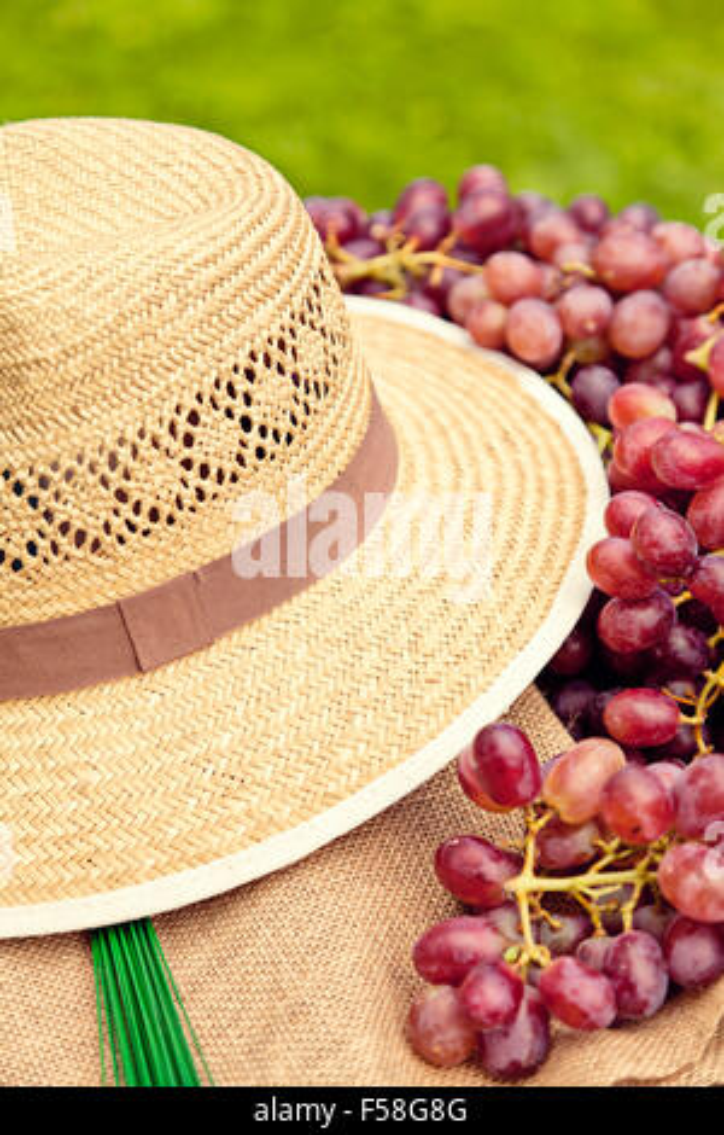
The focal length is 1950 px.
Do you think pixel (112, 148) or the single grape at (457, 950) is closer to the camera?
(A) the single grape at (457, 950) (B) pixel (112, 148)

(A) the single grape at (457, 950)

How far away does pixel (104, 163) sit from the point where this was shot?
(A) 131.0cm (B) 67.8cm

(B) 67.8cm

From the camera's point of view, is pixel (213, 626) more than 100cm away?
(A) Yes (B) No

(B) No

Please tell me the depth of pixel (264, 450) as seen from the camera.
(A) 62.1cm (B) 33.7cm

(A) 62.1cm

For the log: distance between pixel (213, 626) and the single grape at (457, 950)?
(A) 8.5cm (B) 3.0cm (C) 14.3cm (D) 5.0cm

(C) 14.3cm

